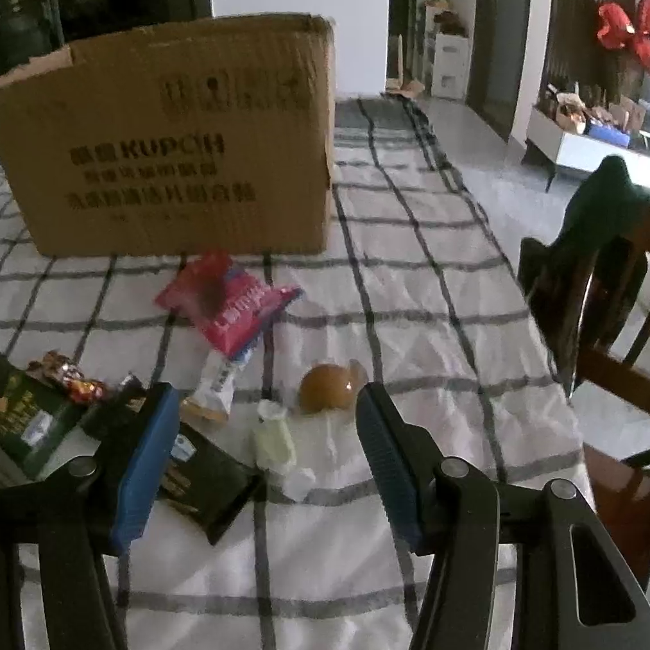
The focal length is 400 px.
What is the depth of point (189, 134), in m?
0.213
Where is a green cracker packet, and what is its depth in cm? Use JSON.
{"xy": [31, 419], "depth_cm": 17.2}
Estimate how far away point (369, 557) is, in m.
0.131
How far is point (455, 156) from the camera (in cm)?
205.4
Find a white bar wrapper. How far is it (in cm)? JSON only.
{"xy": [217, 387], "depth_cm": 19.0}
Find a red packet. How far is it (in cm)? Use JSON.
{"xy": [230, 307], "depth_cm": 21.5}
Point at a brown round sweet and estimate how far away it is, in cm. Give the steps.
Location: (326, 387)
Endpoints: (330, 362), (334, 410)
Span in the image = sqrt((334 - 330)^2 + (410 - 362)^2) = 48 px
Physical span: about 2.4 cm
Distance = focal length * physical span / span in the image = 400 * 2.4 / 48 = 20.0 cm
